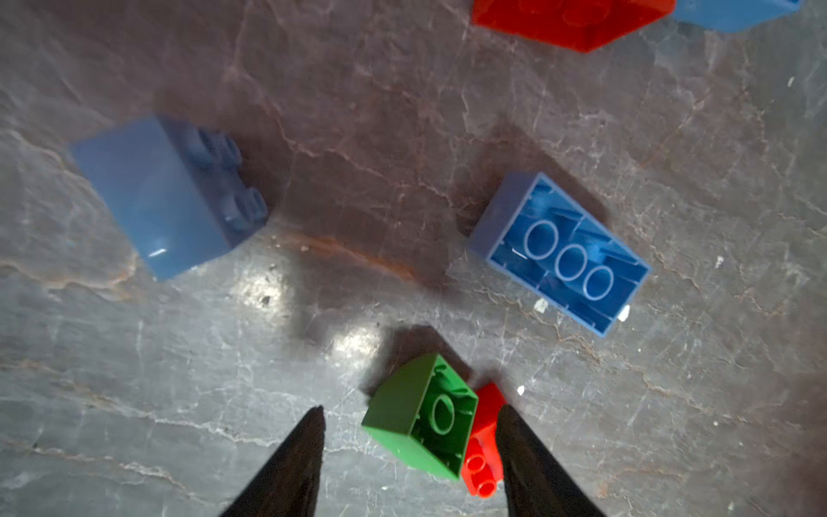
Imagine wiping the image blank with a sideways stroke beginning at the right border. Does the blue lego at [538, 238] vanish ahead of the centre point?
yes
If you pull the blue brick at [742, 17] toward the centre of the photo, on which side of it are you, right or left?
left
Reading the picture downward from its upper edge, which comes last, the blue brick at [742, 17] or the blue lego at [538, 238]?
the blue lego
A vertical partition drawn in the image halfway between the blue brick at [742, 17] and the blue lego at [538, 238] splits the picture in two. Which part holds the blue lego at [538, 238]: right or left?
left
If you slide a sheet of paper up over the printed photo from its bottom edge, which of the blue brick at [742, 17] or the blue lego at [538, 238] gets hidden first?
the blue lego
